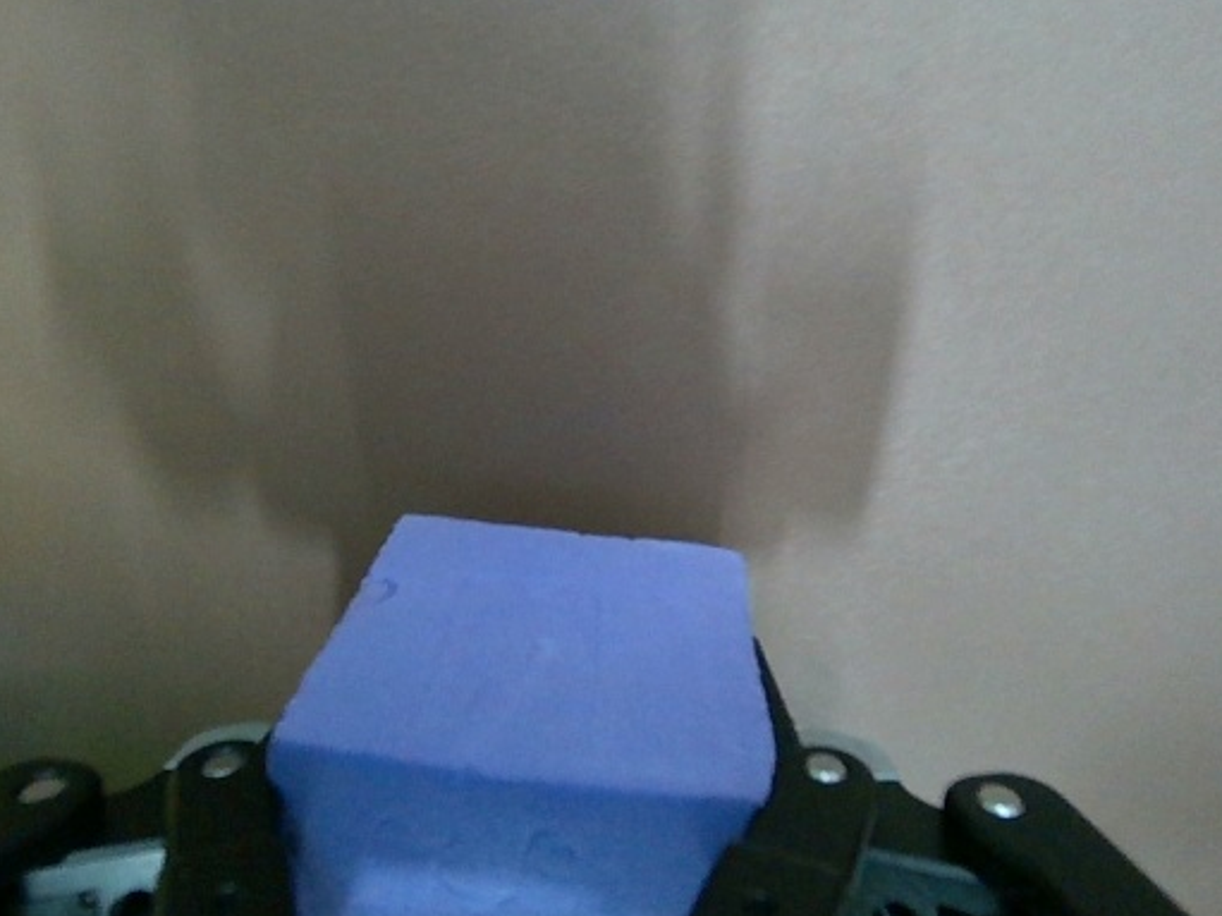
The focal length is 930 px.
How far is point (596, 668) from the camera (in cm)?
12.1
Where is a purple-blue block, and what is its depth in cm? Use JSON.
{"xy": [524, 733], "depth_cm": 10.9}
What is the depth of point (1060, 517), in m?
0.162
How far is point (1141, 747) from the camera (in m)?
0.175
